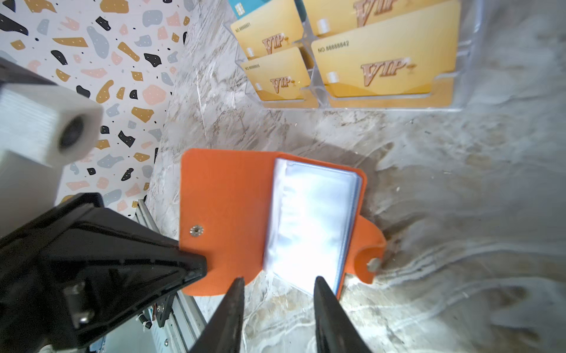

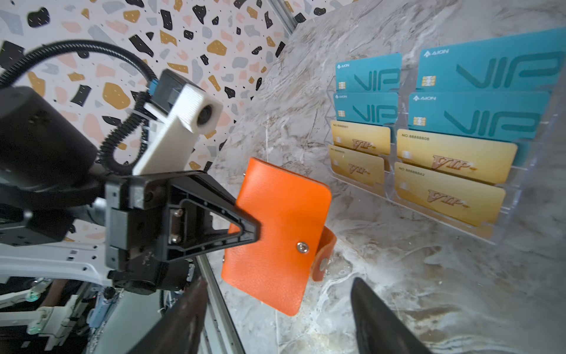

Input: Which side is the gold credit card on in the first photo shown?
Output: right
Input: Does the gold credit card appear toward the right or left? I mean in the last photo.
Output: right
